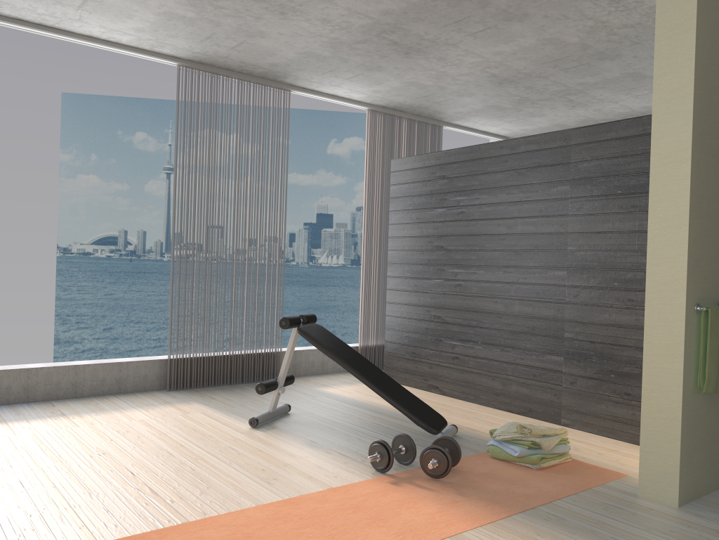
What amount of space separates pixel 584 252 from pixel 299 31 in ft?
8.41

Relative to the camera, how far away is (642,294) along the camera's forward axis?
13.3ft

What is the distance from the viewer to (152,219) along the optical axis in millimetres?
33888

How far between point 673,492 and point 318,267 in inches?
1277

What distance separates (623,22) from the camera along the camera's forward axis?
4114 mm

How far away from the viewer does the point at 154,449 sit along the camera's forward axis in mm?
3607

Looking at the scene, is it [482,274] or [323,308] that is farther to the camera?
[323,308]

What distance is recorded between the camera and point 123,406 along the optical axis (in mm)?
4621

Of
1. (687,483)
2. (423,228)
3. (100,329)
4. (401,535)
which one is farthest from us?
(100,329)

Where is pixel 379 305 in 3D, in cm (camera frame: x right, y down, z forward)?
(21, 38, 660)

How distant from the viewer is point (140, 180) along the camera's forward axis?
111ft

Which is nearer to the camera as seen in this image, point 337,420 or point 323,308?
point 337,420

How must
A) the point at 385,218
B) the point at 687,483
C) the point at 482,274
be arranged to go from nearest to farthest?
the point at 687,483
the point at 482,274
the point at 385,218

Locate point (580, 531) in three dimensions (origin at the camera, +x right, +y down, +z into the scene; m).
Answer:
(0.94, 1.12, 2.66)

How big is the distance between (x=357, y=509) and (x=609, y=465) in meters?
1.65

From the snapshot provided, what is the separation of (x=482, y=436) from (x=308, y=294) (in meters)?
31.2

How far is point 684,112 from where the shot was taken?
300 centimetres

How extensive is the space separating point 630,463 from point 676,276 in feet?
4.21

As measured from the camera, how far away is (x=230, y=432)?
4.02m

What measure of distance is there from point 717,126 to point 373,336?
4.06 metres

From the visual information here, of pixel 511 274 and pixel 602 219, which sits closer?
pixel 602 219

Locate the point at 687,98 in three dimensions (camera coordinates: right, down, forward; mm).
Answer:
(1574, -823, 2986)

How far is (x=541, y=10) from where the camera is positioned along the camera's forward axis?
13.0ft
